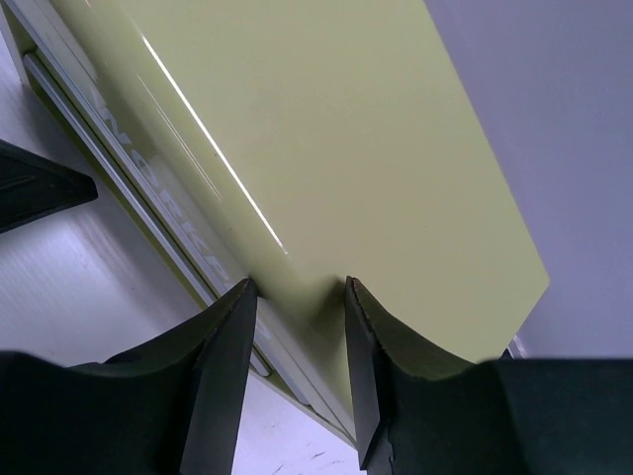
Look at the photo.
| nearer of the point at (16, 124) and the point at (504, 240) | point at (504, 240) |
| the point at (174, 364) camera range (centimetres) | 6.7 |
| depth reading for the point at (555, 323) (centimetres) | 49.7 |
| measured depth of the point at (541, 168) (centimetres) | 39.3 |
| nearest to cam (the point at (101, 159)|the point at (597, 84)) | point at (101, 159) |
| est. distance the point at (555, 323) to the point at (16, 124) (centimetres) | 59.7 |
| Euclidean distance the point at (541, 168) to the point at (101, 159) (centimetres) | 39.6 |
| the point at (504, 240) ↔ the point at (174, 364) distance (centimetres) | 18.0 |
